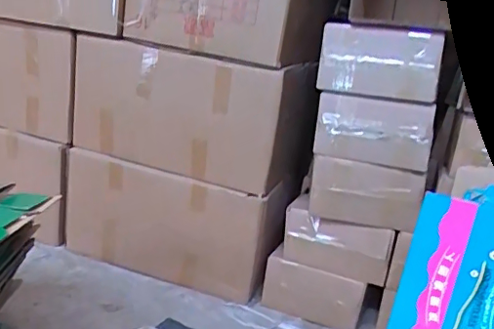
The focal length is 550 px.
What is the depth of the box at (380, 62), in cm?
124.8
